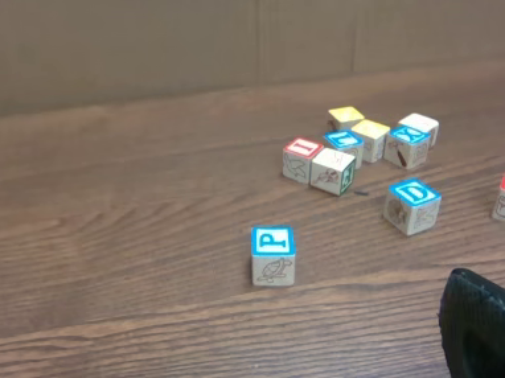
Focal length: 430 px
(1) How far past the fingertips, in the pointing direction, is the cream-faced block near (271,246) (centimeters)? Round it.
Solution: 17 centimeters.
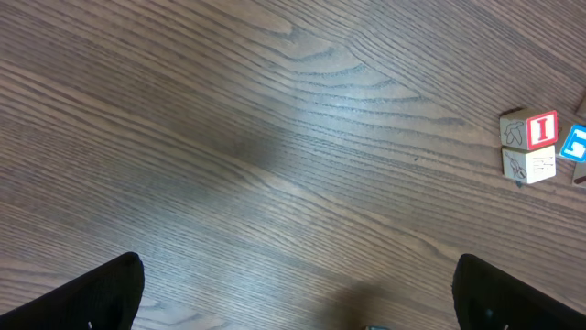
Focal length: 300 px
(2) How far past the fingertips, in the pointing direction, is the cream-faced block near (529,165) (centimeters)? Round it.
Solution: 18 centimeters.
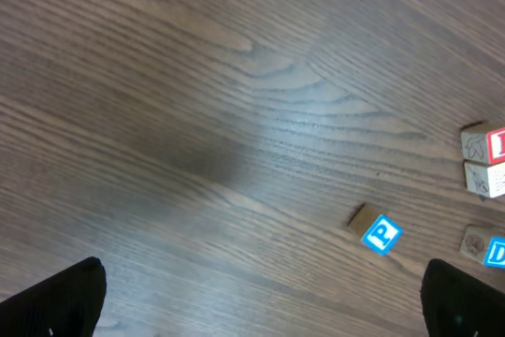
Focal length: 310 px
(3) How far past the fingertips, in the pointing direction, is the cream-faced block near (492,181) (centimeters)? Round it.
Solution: 18 centimeters.
